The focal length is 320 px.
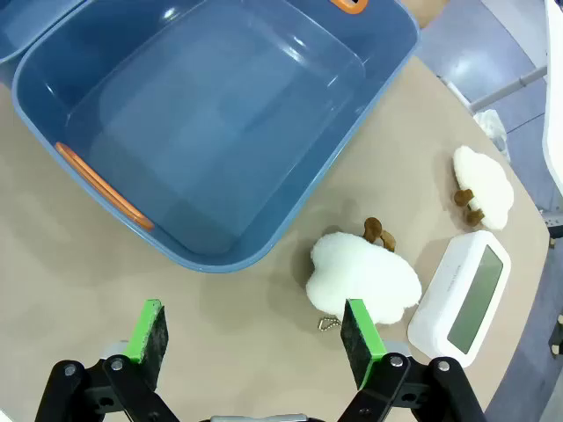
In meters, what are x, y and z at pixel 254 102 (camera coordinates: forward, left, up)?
(0.264, 0.024, 0.100)

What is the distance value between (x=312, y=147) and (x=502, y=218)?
252mm

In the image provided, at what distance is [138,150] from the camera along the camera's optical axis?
9.26 inches

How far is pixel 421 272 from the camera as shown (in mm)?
293

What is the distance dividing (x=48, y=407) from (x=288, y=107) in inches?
10.56

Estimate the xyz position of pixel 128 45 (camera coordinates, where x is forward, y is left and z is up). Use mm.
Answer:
(227, 134, 150)

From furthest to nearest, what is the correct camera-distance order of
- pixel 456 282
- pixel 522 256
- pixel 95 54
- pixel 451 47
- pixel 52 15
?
pixel 451 47 > pixel 522 256 > pixel 456 282 > pixel 95 54 > pixel 52 15

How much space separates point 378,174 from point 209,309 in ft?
0.637

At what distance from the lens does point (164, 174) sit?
0.238 metres

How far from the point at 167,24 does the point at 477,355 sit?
0.488 m

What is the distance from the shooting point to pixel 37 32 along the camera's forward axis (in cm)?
13.5

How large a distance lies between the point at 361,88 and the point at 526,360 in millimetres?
1841

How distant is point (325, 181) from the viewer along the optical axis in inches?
10.91

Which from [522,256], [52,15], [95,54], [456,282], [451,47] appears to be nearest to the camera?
[52,15]

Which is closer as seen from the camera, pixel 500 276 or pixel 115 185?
pixel 115 185

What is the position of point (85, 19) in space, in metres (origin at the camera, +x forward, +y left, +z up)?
(0.160, 0.137, 0.138)

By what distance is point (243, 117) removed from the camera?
0.852 feet

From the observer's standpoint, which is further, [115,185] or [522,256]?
[522,256]

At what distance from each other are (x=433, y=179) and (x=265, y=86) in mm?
196

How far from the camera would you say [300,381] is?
9.79 inches

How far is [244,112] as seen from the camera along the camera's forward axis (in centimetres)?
26.1

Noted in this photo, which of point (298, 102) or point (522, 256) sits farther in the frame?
point (522, 256)

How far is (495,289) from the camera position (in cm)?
26.4
